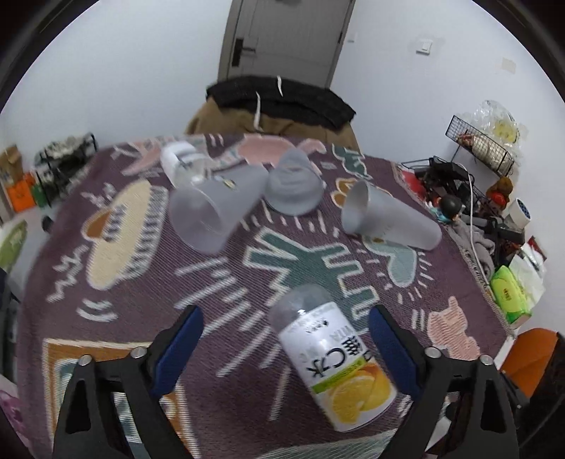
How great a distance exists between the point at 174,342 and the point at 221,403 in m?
0.123

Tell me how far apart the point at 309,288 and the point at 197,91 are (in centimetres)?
166.7

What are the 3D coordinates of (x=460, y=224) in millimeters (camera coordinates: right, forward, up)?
(448, 419, 53)

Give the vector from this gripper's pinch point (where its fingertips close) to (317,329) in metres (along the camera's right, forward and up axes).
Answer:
(0.026, 0.026, -0.030)

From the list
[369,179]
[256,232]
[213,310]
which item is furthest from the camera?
[369,179]

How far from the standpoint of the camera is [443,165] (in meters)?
0.460

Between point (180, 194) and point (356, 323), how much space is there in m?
0.245

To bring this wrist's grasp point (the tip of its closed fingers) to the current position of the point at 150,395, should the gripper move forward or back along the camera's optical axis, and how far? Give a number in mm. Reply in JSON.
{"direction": "back", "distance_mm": 83}

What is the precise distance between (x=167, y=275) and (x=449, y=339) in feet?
1.289

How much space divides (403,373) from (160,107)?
5.957 feet

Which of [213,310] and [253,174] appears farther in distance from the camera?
[253,174]

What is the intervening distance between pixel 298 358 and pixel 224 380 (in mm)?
75

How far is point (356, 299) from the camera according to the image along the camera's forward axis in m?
0.254

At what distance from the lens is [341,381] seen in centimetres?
13.3

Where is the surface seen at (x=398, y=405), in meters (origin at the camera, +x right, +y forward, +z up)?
(0.126, 0.166, -0.176)

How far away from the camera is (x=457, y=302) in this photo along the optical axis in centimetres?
27.9

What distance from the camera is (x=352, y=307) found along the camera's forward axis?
0.806 ft

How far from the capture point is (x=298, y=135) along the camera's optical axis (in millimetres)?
635

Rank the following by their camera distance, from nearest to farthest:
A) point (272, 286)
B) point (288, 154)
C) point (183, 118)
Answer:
1. point (272, 286)
2. point (288, 154)
3. point (183, 118)

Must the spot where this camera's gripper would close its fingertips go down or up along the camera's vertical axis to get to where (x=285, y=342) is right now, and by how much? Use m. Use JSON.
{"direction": "down", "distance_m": 0.045}

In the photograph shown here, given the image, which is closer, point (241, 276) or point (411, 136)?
point (241, 276)

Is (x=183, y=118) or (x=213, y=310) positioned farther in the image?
(x=183, y=118)

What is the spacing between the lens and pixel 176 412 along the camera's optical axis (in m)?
0.131

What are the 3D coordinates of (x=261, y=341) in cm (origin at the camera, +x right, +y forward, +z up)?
(-2.3, 19.9, -9.5)

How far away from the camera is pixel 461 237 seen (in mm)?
397

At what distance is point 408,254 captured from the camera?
0.335m

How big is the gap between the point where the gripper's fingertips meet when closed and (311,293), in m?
0.054
